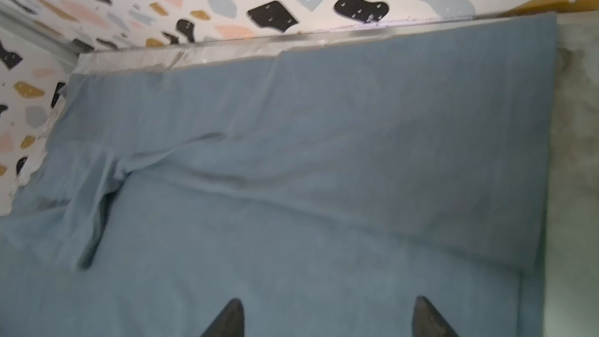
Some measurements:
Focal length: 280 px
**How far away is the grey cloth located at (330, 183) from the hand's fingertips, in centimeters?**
10.5

